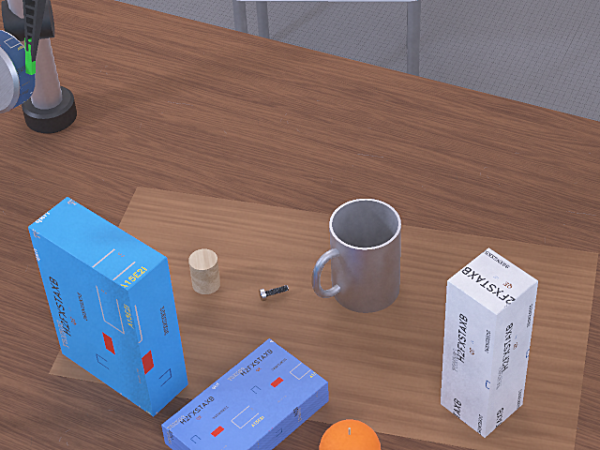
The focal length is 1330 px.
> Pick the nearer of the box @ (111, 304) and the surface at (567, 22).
The box @ (111, 304).
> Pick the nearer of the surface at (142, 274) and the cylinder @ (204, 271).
The surface at (142, 274).
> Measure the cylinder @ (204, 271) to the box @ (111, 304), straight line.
22cm.
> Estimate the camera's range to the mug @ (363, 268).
155cm.
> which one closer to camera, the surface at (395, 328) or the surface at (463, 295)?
The surface at (463, 295).
